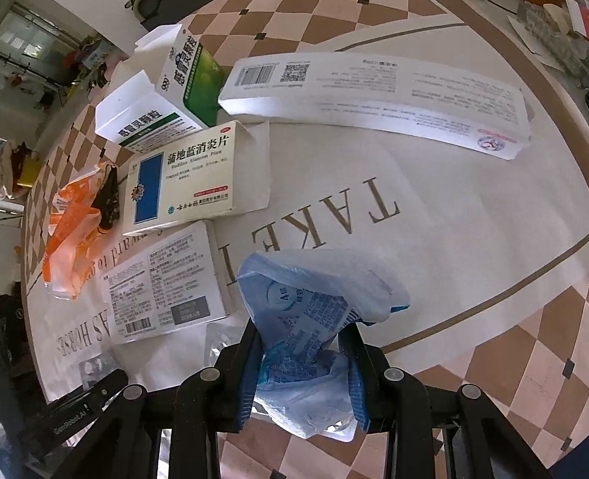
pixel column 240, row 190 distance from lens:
17.7 cm
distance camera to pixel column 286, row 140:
17.9 cm
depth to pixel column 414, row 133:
15.3 cm
